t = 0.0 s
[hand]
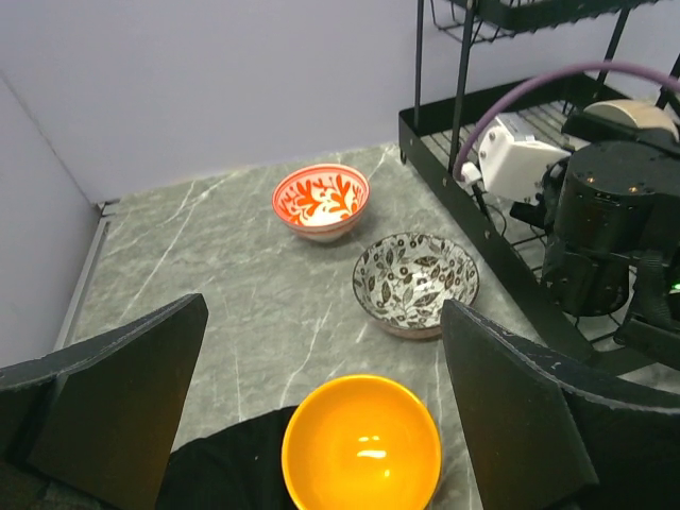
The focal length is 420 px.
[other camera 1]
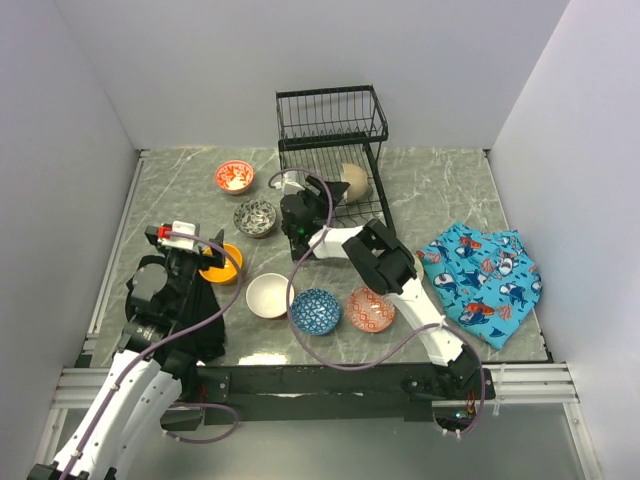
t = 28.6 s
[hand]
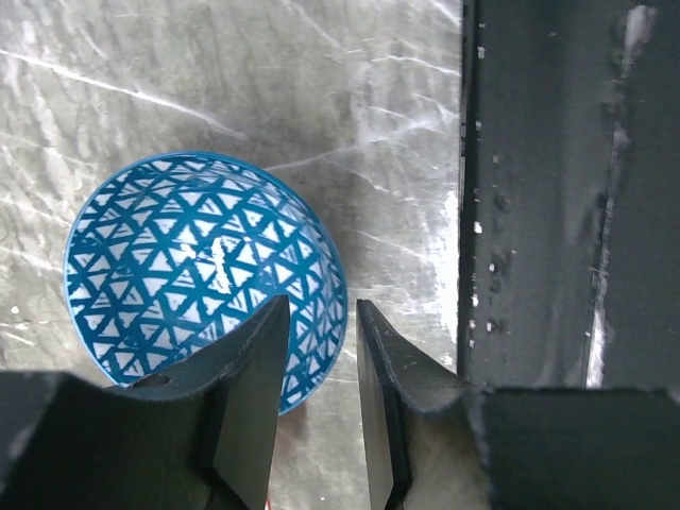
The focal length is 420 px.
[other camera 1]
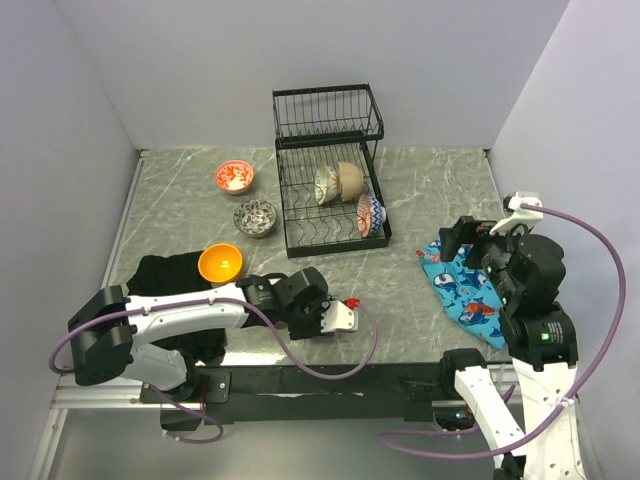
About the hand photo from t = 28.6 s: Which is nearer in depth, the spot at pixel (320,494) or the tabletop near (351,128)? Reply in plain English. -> Of the spot at pixel (320,494) and the tabletop near (351,128), the lower depth value goes to the tabletop near (351,128).
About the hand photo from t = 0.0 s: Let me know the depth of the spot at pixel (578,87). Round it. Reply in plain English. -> Relative to the camera, the spot at pixel (578,87) sits at a depth of 60 centimeters.
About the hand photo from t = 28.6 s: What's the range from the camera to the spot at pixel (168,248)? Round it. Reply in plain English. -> The range from the camera to the spot at pixel (168,248) is 20 centimeters.
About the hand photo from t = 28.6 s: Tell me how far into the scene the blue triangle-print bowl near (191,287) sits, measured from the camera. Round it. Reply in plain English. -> The z-distance from the camera to the blue triangle-print bowl near (191,287) is 21 centimeters.
